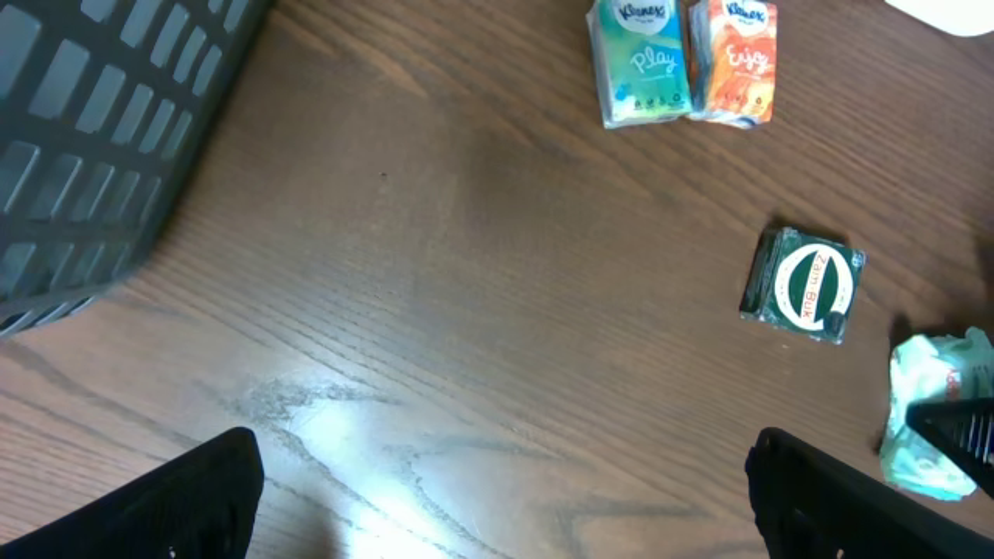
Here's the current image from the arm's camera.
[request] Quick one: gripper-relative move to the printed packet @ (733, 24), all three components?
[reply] Right 14.1 centimeters, up 7.9 centimeters, forward 26.9 centimeters
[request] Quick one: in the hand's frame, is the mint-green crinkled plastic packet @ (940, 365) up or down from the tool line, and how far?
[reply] Down 13.0 centimeters
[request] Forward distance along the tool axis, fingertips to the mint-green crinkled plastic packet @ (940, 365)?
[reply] Around 21.1 centimeters
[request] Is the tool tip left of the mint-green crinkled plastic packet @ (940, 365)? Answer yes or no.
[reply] Yes
